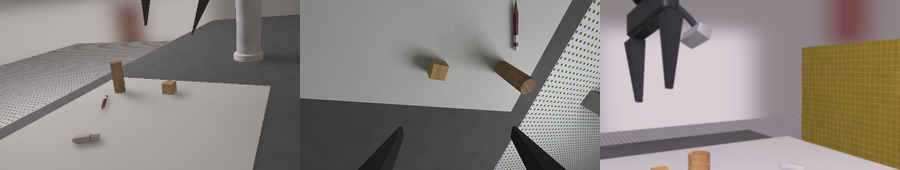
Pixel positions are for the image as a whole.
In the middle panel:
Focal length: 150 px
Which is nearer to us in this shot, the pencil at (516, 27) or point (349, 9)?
point (349, 9)
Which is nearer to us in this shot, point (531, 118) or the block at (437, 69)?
block at (437, 69)
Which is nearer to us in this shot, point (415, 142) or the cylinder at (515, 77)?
cylinder at (515, 77)
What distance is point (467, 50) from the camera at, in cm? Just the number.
27.5
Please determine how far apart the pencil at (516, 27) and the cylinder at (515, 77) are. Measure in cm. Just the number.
9.0
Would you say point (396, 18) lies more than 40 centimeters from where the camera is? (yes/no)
No.
